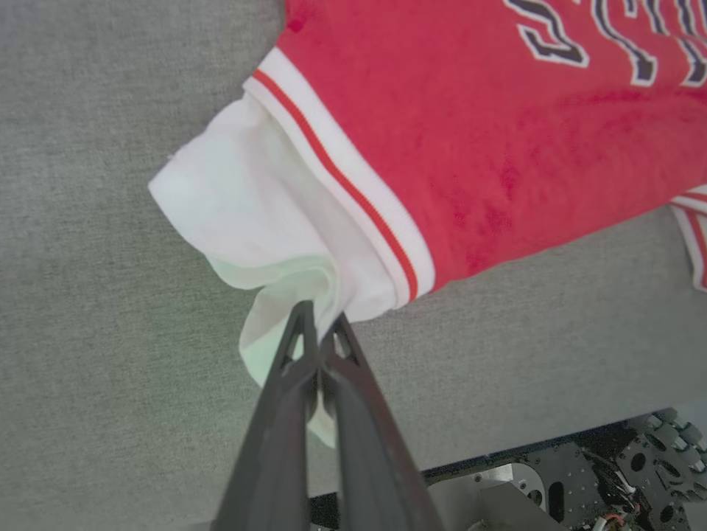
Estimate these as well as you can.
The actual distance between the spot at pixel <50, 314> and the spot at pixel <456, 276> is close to 0.166 m.
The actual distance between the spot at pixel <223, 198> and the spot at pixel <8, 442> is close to 0.141 m.
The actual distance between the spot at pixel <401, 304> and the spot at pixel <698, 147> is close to 0.160 m.
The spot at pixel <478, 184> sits 0.151 m from the camera.
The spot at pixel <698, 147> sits 0.171 m from the camera.
